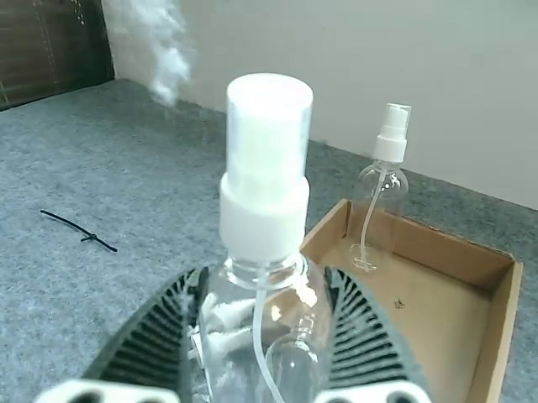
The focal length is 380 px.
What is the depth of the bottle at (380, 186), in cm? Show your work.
Real size: about 4.0 cm
Edges: (356, 180), (406, 193)
Size in pixels = sqrt((406 - 356)^2 + (193 - 180)^2) = 52 px
Depth = focal length * real size / size in pixels = 380 * 4.0 / 52 = 29.2 cm
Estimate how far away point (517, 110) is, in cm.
39.2
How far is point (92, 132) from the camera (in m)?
0.545
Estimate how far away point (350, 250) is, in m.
0.343
